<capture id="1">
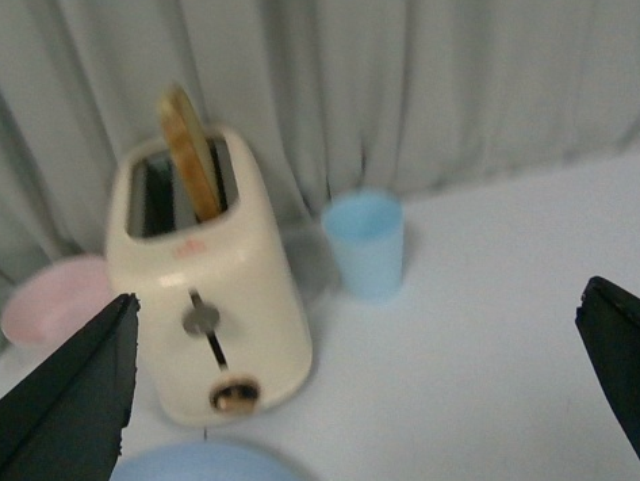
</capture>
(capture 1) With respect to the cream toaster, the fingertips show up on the right side of the frame.
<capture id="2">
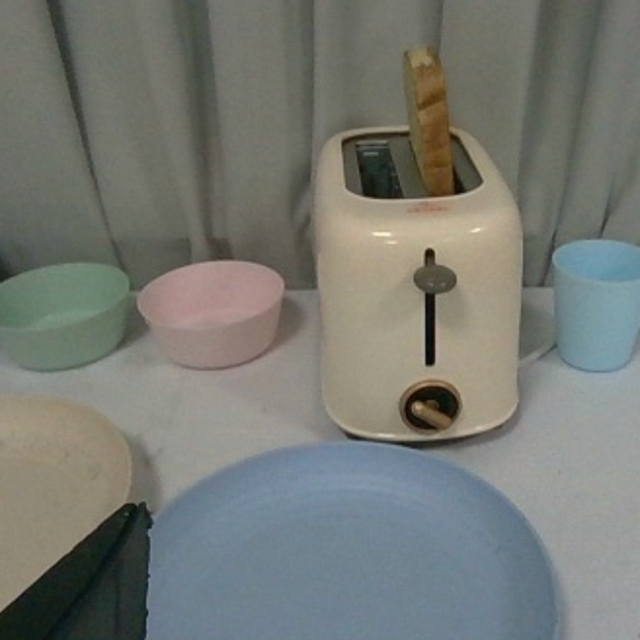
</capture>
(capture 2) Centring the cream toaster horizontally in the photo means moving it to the left.
